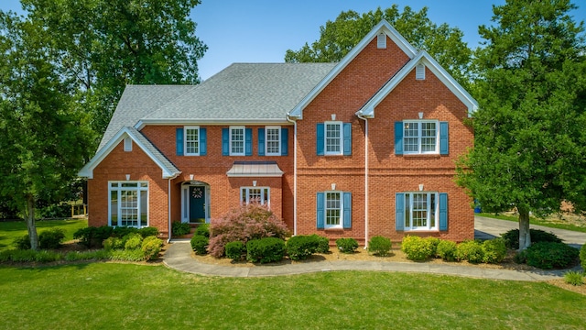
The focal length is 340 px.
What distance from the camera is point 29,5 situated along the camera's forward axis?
31.5 metres

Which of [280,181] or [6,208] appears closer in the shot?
[280,181]

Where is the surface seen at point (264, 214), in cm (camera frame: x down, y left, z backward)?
(236, 139, -1631)

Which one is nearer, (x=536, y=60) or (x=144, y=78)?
(x=536, y=60)

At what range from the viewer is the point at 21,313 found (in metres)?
10.0

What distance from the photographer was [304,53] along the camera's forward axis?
164ft

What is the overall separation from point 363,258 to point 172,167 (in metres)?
11.8

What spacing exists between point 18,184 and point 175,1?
27.3 m

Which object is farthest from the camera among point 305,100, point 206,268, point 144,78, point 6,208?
point 144,78

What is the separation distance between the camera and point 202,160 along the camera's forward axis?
20484 mm

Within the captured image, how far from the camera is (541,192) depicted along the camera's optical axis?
1366 centimetres

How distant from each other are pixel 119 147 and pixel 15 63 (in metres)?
5.76

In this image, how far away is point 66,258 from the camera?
51.0ft

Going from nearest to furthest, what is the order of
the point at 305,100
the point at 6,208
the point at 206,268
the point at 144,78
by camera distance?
the point at 206,268 → the point at 305,100 → the point at 6,208 → the point at 144,78

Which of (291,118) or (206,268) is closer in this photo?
(206,268)

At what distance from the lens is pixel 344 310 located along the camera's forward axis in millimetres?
10086

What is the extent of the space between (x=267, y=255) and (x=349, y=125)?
8.09m

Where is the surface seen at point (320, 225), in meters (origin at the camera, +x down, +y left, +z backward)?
(3.23, -1.48, -17.92)

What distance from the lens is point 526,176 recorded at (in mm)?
13461

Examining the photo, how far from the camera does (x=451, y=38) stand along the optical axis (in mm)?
30734

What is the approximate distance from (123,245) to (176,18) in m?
28.4

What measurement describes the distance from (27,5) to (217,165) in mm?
27253

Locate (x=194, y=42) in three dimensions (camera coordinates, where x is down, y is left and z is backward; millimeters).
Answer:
(-13559, 10918, -37531)
